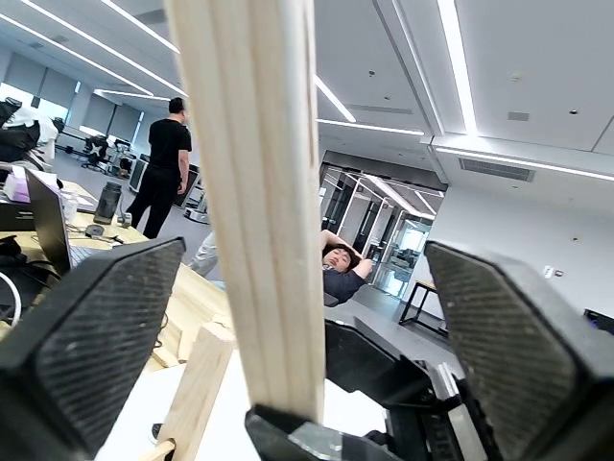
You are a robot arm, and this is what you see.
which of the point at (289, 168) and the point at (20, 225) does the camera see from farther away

Probably the point at (20, 225).

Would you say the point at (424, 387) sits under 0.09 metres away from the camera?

no

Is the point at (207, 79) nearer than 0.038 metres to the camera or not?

no

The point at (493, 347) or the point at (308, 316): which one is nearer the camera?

Going with the point at (493, 347).

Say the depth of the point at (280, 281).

Estimated at 0.083 metres.

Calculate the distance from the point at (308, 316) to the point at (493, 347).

About 0.047 metres, straight-line.

